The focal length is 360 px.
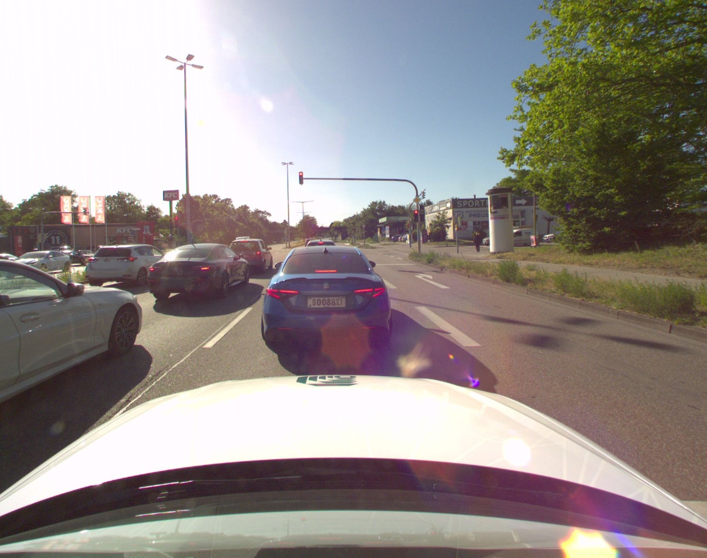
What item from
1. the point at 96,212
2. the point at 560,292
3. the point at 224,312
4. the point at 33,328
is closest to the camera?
the point at 33,328

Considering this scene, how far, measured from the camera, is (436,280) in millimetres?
13562

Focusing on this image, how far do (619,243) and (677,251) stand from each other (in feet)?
8.91

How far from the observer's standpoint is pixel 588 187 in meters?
15.3

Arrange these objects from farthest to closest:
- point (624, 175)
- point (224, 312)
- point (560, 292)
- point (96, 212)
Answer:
point (96, 212) > point (624, 175) > point (560, 292) > point (224, 312)

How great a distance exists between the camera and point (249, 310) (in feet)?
25.5

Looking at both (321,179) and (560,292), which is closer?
(560,292)

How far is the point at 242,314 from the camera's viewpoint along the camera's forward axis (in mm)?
7377

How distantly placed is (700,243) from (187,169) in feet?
86.5

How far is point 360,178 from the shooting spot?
24223 mm

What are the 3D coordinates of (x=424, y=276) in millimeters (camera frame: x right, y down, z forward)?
(2753, -179, 15076)

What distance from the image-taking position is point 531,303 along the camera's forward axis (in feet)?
28.9

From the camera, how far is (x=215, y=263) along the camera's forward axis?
8636 millimetres

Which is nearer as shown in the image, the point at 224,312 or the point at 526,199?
the point at 224,312

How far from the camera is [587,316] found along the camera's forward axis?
24.6 ft

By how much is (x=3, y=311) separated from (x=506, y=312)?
7781mm

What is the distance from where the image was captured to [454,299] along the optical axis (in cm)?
938

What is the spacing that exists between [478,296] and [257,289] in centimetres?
627

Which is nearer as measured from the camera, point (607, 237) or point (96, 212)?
point (607, 237)

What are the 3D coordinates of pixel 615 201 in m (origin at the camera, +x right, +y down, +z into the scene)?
(9.62, -2.93, 14.20)

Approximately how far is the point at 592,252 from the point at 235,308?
1489 cm

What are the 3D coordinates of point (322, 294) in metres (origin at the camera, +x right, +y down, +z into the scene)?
(-0.42, 0.19, 4.71)

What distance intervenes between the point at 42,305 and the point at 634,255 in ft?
52.6
